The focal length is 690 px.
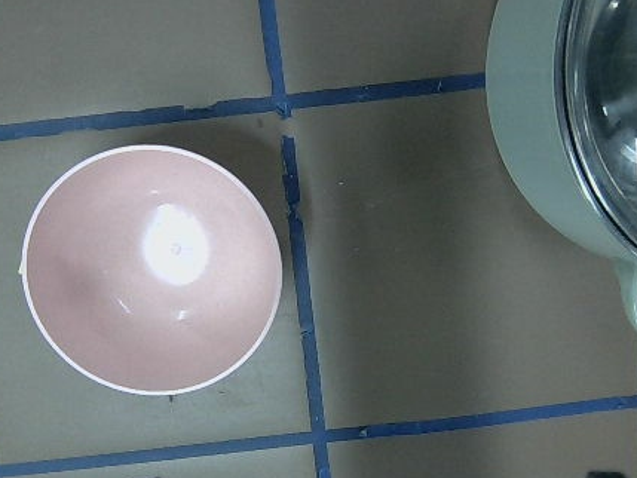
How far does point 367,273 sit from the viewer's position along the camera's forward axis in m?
0.470

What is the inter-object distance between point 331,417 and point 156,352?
5.38 inches

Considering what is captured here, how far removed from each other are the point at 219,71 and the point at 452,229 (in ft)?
0.609

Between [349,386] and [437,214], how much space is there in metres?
0.137

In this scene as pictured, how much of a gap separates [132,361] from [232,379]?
0.083 meters

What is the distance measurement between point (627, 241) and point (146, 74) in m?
0.301

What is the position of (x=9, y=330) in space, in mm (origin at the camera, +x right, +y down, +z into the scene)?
(-212, 63, 472)

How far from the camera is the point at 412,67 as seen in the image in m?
0.443

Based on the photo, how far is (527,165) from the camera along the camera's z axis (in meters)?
0.391

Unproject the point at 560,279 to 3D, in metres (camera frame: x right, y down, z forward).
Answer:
(0.167, 0.028, 0.474)

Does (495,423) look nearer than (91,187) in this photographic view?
No

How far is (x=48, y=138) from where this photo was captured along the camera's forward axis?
446 mm

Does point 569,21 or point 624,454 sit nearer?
point 569,21

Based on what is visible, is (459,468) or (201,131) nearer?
(201,131)

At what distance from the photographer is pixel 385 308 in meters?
0.475

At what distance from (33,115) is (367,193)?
8.75 inches

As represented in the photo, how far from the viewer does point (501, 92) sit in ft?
1.337

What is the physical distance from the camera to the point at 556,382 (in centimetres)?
49.0

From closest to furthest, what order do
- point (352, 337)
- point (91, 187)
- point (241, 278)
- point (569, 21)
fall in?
point (569, 21), point (91, 187), point (241, 278), point (352, 337)

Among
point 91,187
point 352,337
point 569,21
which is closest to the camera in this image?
point 569,21

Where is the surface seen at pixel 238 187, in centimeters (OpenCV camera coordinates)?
(-4.7, -3.0, 39.9)

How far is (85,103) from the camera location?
44.2cm

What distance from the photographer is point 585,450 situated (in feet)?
1.645
